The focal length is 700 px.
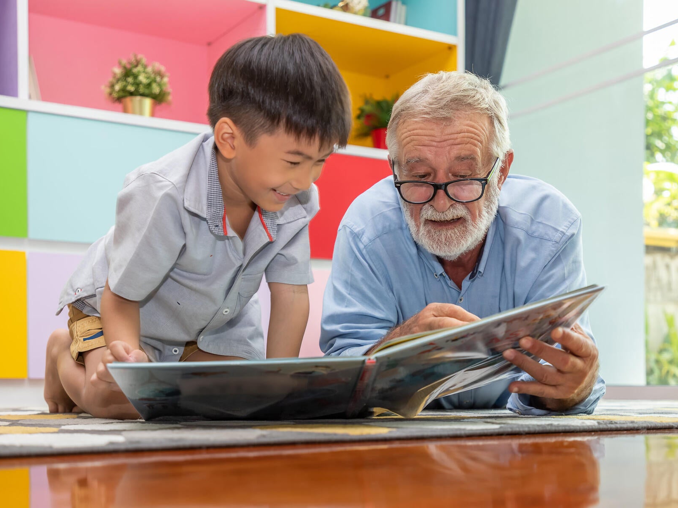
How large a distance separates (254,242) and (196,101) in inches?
83.4

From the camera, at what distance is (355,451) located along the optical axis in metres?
0.62

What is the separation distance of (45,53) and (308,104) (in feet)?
7.15

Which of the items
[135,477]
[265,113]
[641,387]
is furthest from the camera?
[641,387]

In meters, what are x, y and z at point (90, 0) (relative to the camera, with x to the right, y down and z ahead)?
(-1.03, -1.05, 2.88)

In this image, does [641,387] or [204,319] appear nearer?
[204,319]

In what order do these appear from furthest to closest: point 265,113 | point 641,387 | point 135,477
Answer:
point 641,387
point 265,113
point 135,477

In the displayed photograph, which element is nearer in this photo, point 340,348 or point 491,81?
point 340,348

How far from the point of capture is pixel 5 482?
473 mm

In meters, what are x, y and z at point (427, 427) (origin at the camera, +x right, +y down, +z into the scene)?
(0.10, 0.20, 0.80)

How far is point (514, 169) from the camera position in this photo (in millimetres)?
3655

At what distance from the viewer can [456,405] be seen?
1538 millimetres

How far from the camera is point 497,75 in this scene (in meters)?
3.46

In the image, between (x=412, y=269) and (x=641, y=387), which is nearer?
(x=412, y=269)

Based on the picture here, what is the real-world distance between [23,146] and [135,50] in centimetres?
93

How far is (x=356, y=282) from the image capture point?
1.44 metres

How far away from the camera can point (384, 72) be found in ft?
12.0

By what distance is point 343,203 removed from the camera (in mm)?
3018

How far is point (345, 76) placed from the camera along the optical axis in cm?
354

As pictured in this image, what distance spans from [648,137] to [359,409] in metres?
2.66

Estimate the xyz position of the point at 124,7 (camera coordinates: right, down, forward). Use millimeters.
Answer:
(-903, -1039, 2943)

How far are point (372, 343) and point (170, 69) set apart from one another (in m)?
2.38

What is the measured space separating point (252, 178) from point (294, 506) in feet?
3.11
